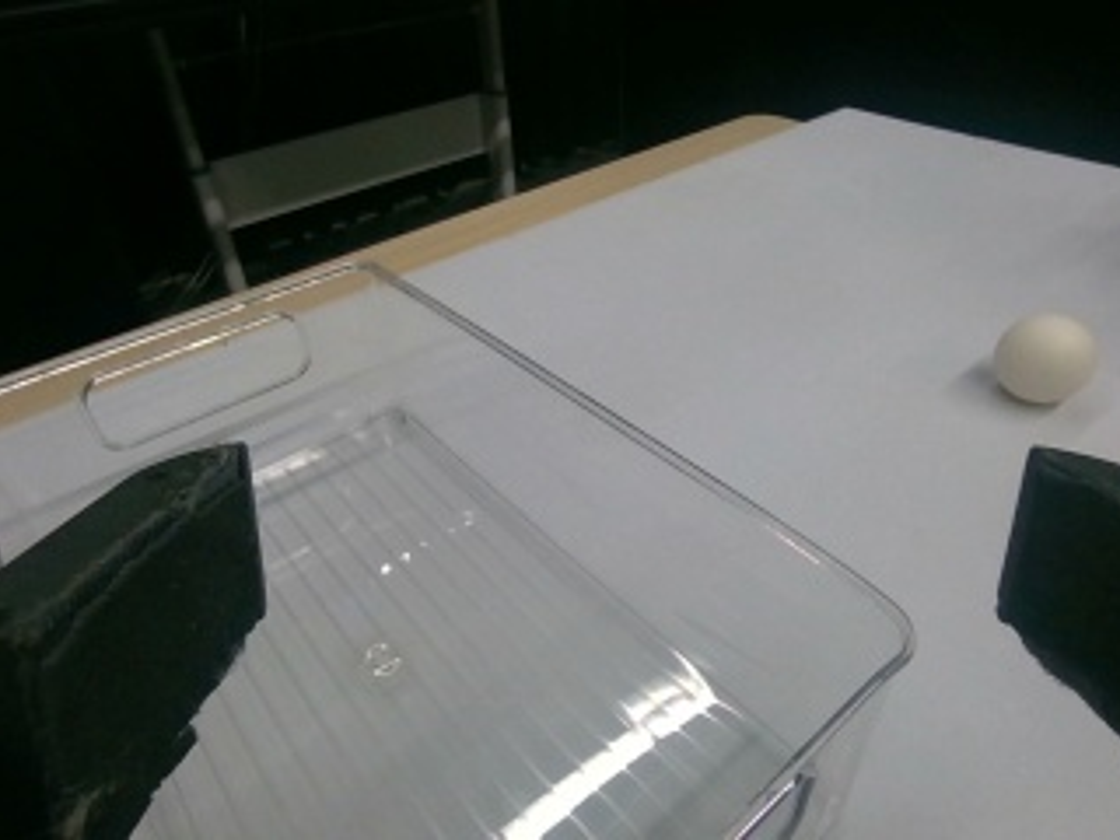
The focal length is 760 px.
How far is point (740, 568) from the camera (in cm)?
21.1
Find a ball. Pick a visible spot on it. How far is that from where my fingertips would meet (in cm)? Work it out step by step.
Where the fingertips would meet: pixel (628, 470), depth ≈ 11.4 cm
Ball: pixel (1041, 362), depth ≈ 33.0 cm
Forward = object depth - fingertip depth = 33.0 - 11.4 = 21.6 cm
Right of the fingertips ≈ 19.9 cm
Down from the fingertips ≈ -3.3 cm
Distance = √(forward² + right² + down²) = √(21.6² + 19.9² + (-3.3)²) = 29.6 cm
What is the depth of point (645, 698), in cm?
24.4
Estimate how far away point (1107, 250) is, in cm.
47.4
